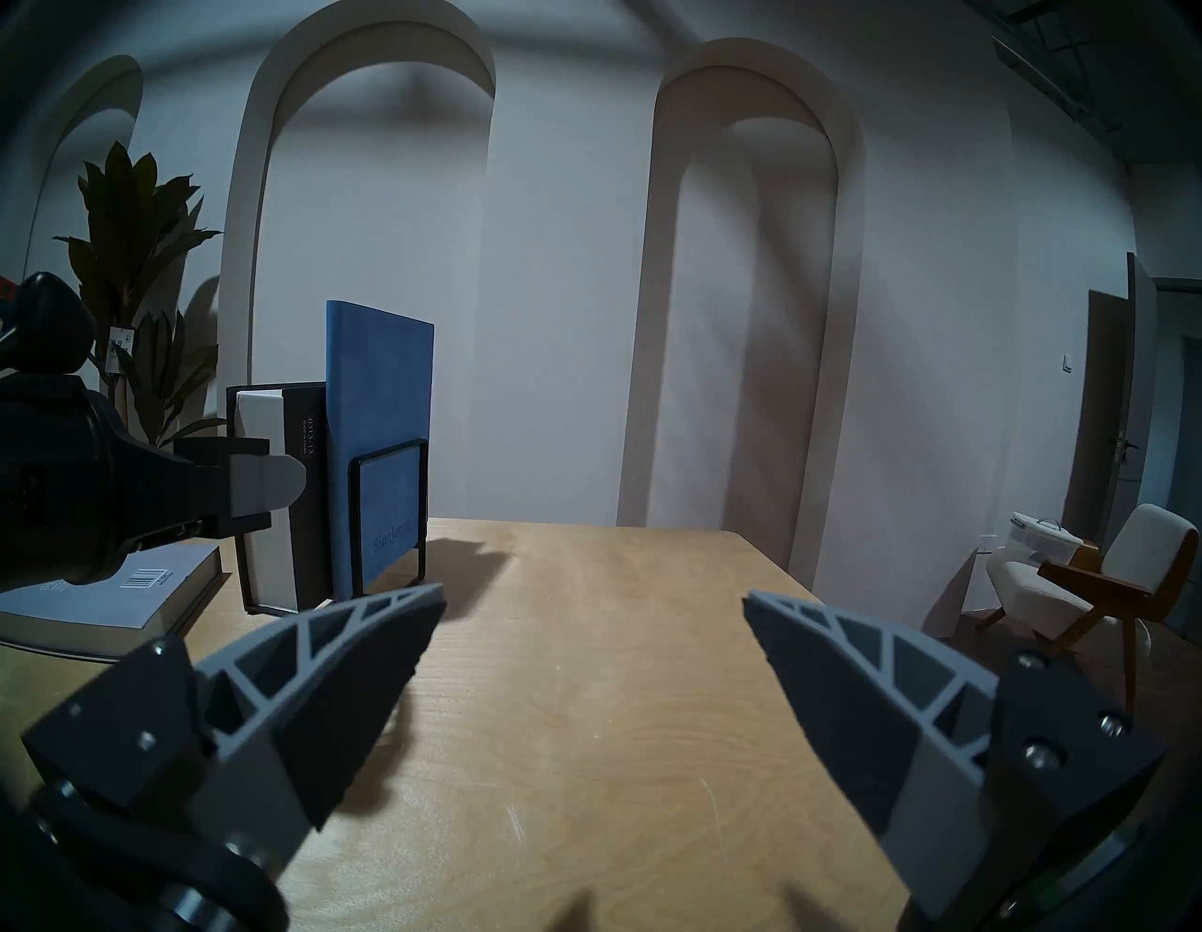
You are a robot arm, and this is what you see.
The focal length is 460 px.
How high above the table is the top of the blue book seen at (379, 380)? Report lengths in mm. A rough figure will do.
approx. 237 mm

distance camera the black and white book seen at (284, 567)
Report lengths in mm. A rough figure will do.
approx. 276 mm

